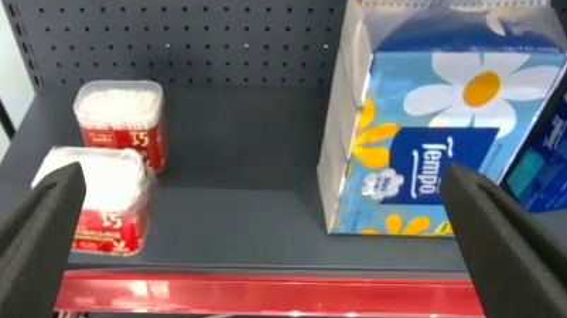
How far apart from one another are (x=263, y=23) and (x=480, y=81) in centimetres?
30.0

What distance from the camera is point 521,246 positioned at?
0.10 m

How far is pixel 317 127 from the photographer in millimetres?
565

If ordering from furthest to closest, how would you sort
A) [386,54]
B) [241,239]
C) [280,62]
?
[280,62] > [241,239] > [386,54]

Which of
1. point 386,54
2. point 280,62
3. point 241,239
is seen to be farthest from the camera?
point 280,62

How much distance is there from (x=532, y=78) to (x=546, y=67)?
0.01 m

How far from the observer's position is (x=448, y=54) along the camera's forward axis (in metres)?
0.33

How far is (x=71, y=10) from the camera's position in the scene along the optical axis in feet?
1.77

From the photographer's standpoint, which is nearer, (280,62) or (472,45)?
(472,45)

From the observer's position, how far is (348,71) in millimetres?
381

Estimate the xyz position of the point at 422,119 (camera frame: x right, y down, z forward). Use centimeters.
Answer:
(10.0, -2.8, 35.9)

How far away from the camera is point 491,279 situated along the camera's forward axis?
10.7cm

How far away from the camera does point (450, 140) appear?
0.37 metres

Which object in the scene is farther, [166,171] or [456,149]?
[166,171]

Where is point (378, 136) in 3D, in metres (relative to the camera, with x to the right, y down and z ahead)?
(0.070, -0.017, 0.366)

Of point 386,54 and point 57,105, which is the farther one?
point 57,105

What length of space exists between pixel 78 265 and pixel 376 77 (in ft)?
0.98

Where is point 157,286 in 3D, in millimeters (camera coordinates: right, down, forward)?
(-118, 119, 416)

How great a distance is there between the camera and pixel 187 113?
564mm

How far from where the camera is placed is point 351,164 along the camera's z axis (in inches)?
15.16

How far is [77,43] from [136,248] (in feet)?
0.99

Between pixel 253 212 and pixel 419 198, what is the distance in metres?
0.15

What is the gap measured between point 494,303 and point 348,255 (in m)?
0.33
